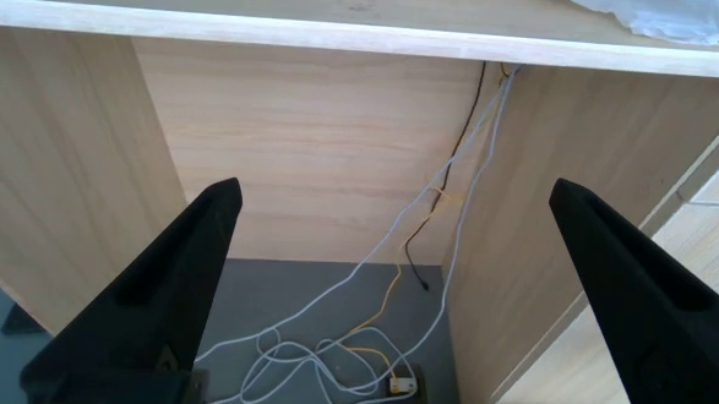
Prompt: Does the point at 545,272 lie beyond 0.3 m of the camera? Return JSON.
Response: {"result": true}

Prompt: What's the straight distance from the point at 115,147 over to the point at 545,272? Use m. No need to be exact. Return JSON.
Response: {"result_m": 0.76}

Prompt: If I drew a straight line from the point at 75,169 to the point at 551,247, how long would it be? Use m. No need to be exact. Return JSON.
Response: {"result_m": 0.74}

